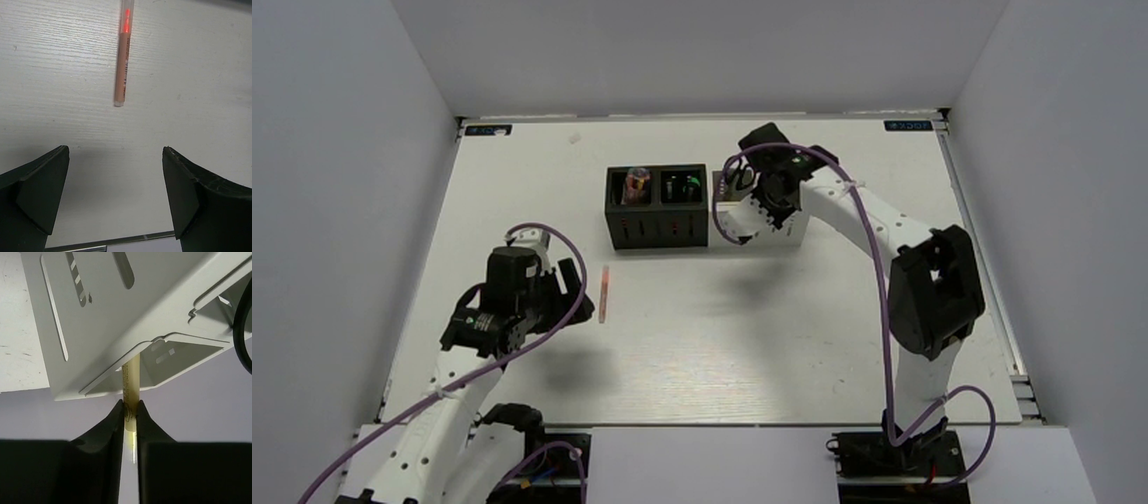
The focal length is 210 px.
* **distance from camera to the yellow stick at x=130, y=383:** 4.9 in
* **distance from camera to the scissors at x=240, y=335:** 4.1 in
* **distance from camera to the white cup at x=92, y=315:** 4.0 in
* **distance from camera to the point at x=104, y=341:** 3.8 in
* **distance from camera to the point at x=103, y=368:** 4.4 in
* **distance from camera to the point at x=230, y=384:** 16.3 in
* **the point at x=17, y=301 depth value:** 8.7 in
